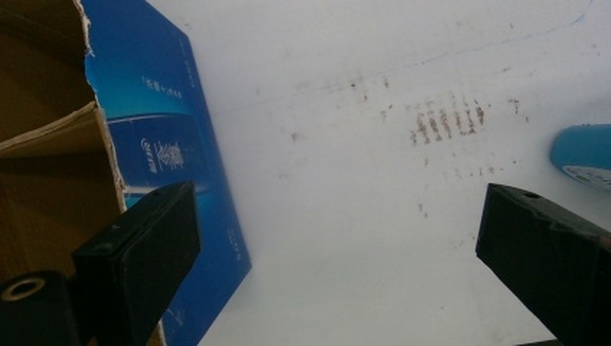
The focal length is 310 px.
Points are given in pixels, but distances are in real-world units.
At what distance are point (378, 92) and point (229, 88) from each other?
0.484ft

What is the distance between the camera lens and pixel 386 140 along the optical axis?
30.8 cm

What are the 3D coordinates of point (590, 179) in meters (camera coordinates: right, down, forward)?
(0.248, 0.005, 0.271)

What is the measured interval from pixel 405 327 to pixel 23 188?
1.149 ft

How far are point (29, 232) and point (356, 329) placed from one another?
0.295 metres

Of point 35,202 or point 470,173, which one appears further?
point 470,173

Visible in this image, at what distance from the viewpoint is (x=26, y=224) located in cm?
20.4

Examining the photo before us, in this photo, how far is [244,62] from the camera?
0.311 meters

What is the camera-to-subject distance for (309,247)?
0.324 metres

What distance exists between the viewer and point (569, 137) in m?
0.277

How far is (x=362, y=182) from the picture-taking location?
0.314m

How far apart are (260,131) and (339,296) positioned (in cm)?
18.9

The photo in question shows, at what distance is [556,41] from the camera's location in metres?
0.288

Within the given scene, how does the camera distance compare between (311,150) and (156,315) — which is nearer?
(156,315)

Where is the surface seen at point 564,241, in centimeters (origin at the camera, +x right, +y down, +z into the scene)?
(5.5, 1.4, 6.6)

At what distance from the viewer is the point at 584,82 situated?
0.290 m

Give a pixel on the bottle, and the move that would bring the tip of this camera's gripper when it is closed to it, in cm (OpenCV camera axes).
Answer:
(584, 152), offset (22.1, -2.5, 14.4)

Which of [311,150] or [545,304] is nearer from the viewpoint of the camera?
[545,304]
